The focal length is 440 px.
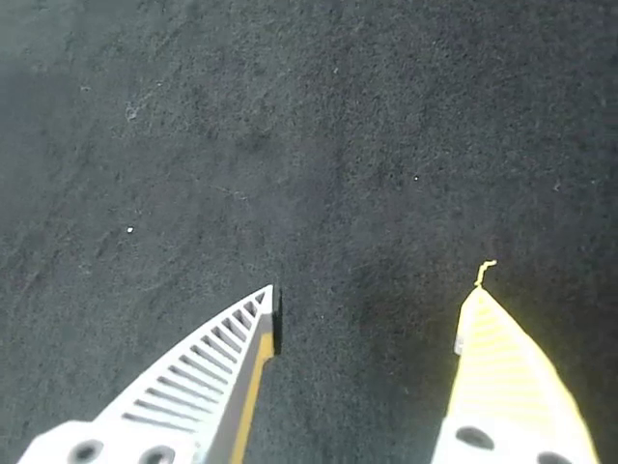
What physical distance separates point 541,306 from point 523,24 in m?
0.098

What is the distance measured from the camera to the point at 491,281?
144mm

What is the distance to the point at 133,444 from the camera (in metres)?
0.072

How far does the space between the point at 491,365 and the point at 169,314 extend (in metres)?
0.122

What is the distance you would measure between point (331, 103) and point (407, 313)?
84 millimetres

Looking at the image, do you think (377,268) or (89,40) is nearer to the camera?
(377,268)

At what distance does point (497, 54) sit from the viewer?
157 millimetres

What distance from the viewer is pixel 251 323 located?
0.364 feet

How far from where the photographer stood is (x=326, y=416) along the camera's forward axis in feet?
0.494

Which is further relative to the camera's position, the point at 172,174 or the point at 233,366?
the point at 172,174

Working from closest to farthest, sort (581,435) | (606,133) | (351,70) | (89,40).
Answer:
(581,435) → (606,133) → (351,70) → (89,40)

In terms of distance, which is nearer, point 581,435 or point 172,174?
point 581,435

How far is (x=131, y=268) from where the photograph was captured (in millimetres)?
184

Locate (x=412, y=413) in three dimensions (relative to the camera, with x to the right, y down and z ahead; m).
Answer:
(0.037, 0.061, 0.143)

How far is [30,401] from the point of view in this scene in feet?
0.607

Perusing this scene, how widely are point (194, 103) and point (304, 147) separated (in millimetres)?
56

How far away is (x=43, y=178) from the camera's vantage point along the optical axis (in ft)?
0.680

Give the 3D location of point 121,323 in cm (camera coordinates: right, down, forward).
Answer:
(-7.2, 4.0, 18.0)

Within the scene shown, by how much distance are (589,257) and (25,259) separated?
0.224 m

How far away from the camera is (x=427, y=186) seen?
6.12 inches

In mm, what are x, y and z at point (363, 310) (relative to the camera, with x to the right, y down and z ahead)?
(23, 30, 154)

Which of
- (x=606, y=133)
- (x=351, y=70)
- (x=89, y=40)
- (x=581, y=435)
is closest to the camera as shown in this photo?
(x=581, y=435)

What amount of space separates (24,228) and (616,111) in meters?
0.242
